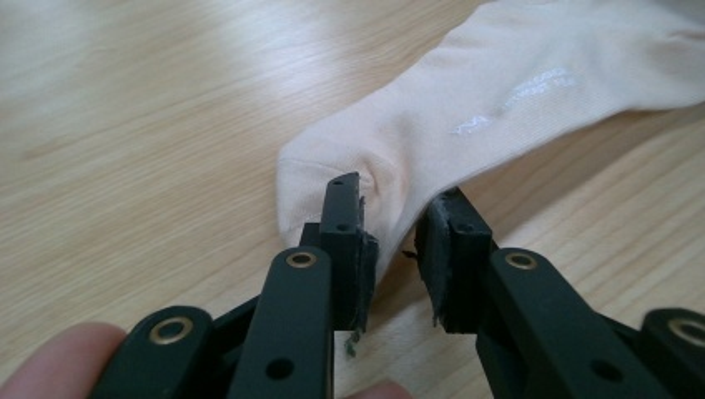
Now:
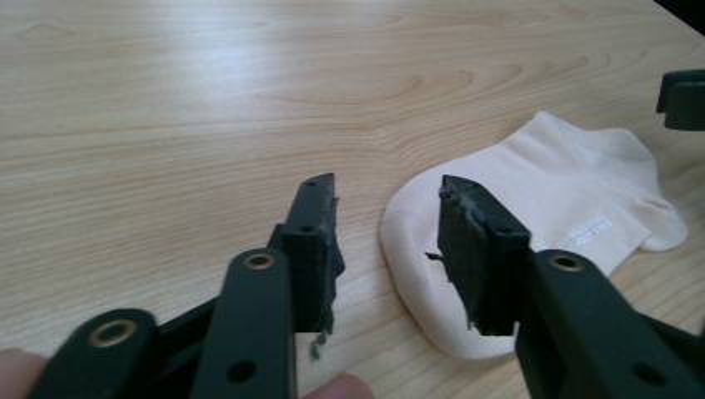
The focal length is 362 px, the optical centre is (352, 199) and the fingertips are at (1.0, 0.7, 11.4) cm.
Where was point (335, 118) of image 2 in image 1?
[348, 45]
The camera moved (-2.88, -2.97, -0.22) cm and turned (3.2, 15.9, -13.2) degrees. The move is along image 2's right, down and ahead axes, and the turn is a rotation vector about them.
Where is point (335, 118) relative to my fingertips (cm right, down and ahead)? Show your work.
In image 1: (348, 45)
Lens distortion: small
Without the rotation = (348, 45) rotated by (-3.2, -15.9, 13.2) degrees = (281, 56)
Disparity in y = 56 - 118 = -62 px
Pixels from centre = 56 - 199 = -143 px
Depth = (focal length * move down - pixels from centre * move ahead) / disparity = (362 * (-2.97) - (-143) * (-0.22)) / (-62) = (-1075.14 - 31.46) / (-62) = -1106.6 / (-62) = 17.8 cm
Right of the camera = (x - centre x) * depth / focal length = (335 - 352) * 17.8 / 362 = -0.8 cm
Down from the camera = (y - centre y) * depth / focal length = (118 - 199) * 17.8 / 362 = -4.0 cm
From the fingertips = (right, down, depth) - fingertips = (-0.8, -4.0, 17.8) - (1.0, 0.7, 11.4) = (-1.8, -4.7, 6.4) cm
Between the fingers? no
